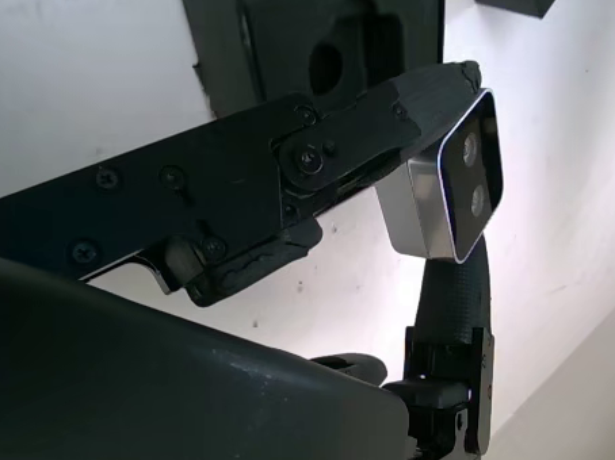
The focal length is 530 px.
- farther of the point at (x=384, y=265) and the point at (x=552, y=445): the point at (x=552, y=445)
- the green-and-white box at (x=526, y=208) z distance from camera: can't see any green-and-white box
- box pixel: (x=317, y=33)
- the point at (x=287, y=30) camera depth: 16.9 centimetres
